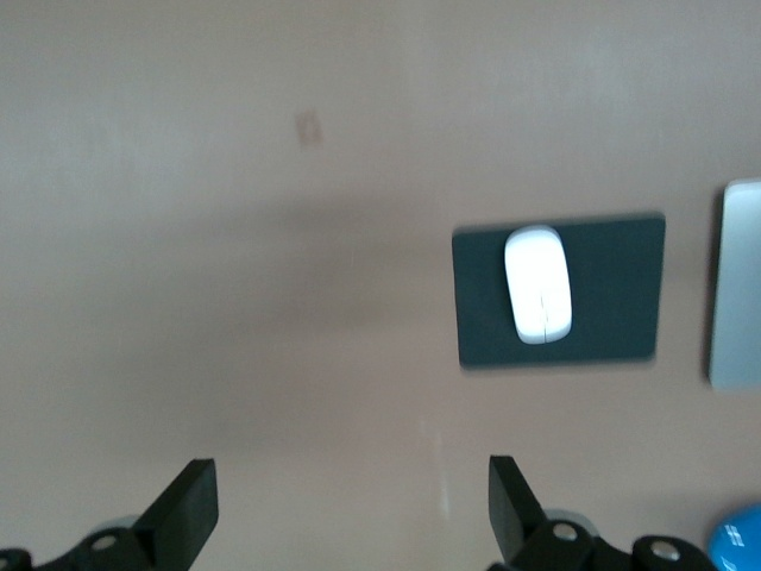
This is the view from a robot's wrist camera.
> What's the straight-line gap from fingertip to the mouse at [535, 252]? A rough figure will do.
Roughly 34 centimeters.
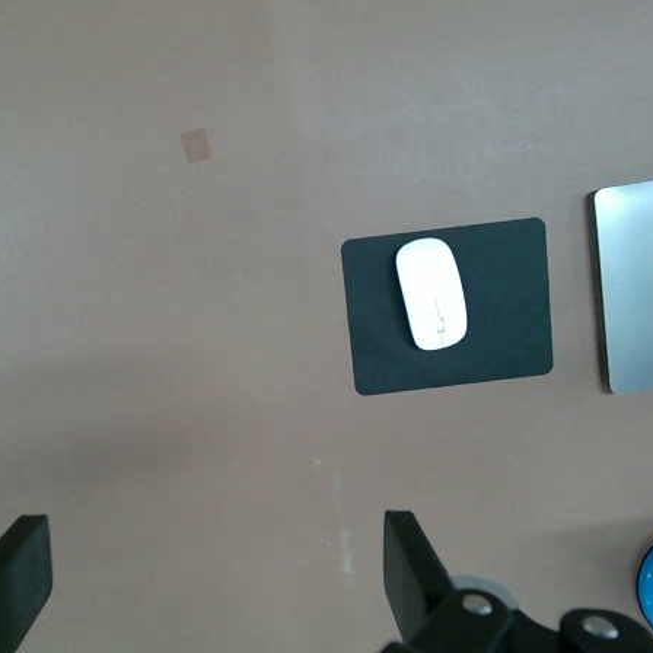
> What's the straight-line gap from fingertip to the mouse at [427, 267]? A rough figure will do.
Roughly 44 centimeters.
